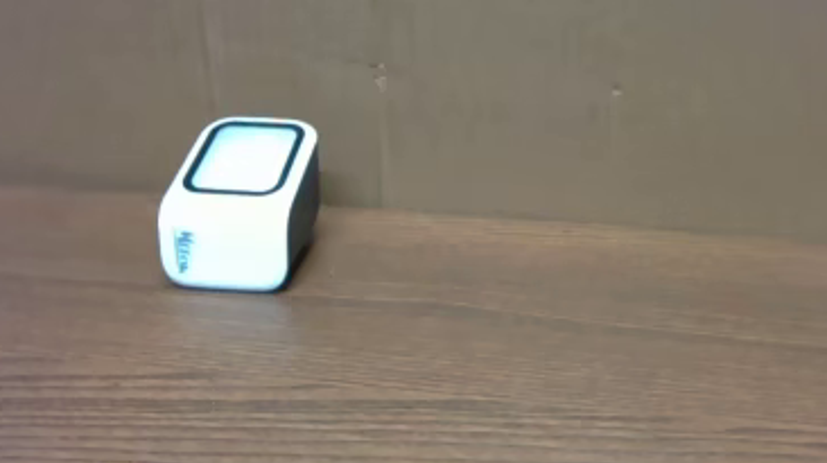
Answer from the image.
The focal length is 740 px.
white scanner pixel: [240, 204]
